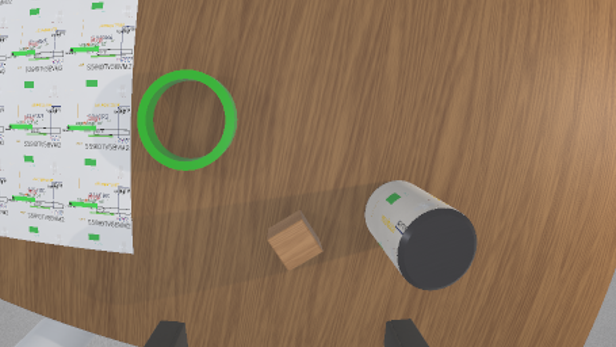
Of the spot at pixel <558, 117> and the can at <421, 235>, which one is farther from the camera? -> spot at pixel <558, 117>
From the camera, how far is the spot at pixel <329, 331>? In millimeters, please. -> 419
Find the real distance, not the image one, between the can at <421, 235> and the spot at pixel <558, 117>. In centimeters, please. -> 26.7
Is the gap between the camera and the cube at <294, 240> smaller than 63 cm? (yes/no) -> yes
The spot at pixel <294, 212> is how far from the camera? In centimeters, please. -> 39.4
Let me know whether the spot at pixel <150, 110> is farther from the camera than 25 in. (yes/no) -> no
